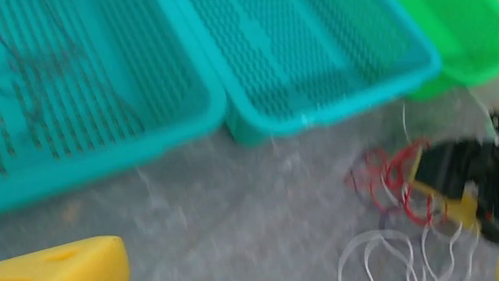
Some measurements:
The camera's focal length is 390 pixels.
Q1. The distance from the gripper fingertips to the teal basket at pixel x=103, y=84 is what? Reply in plain English.
A1. The teal basket at pixel x=103, y=84 lies roughly 0.345 metres from the fingertips.

